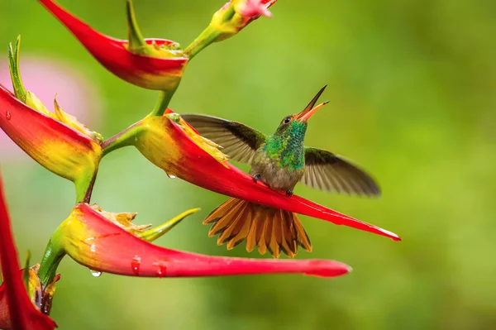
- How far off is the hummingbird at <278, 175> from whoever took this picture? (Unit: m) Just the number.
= 0.530
